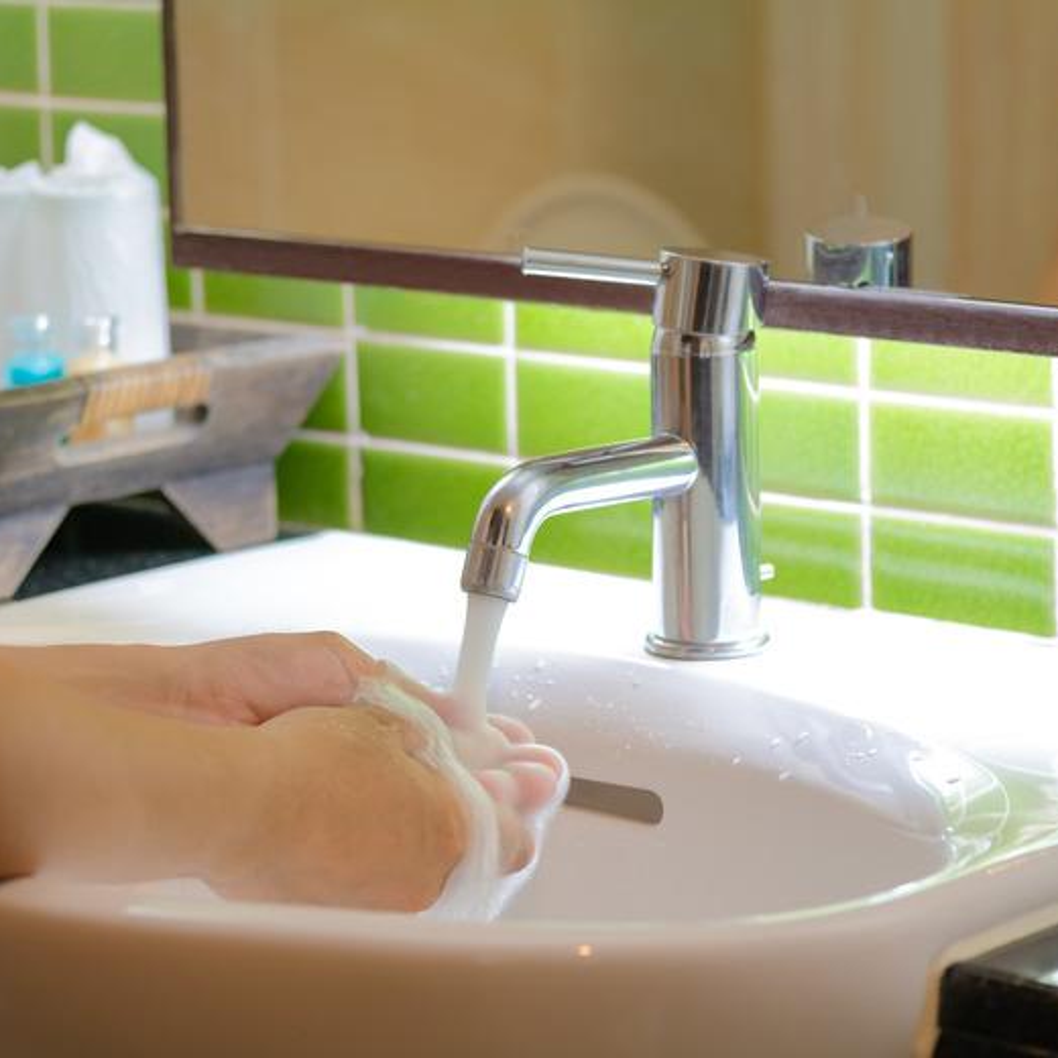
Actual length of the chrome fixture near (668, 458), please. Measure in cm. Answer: around 17.2cm
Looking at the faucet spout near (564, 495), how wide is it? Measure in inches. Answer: around 0.9in
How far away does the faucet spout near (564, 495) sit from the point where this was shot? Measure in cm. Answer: around 157.7cm
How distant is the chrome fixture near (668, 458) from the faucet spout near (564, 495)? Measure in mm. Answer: around 81mm
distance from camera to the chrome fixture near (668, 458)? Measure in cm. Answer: around 164.2cm
